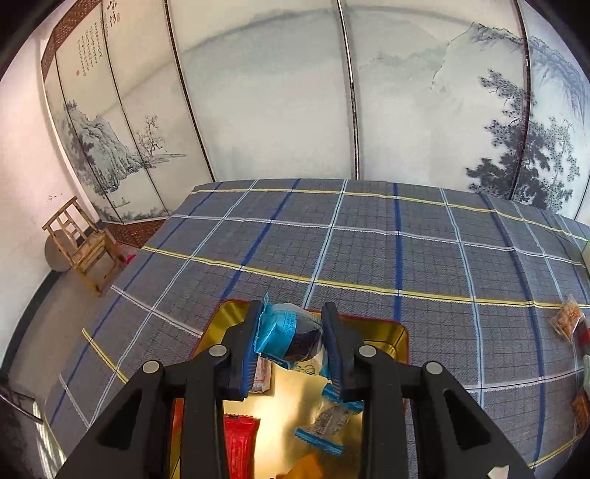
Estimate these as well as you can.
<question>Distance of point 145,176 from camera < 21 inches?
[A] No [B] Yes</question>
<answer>[A]</answer>
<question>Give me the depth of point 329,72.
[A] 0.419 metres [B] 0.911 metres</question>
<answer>[A]</answer>
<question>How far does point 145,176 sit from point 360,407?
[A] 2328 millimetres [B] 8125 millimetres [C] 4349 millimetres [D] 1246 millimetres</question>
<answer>[D]</answer>
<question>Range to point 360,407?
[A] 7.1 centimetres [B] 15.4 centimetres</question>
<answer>[B]</answer>
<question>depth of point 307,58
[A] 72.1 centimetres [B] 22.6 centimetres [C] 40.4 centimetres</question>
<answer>[C]</answer>
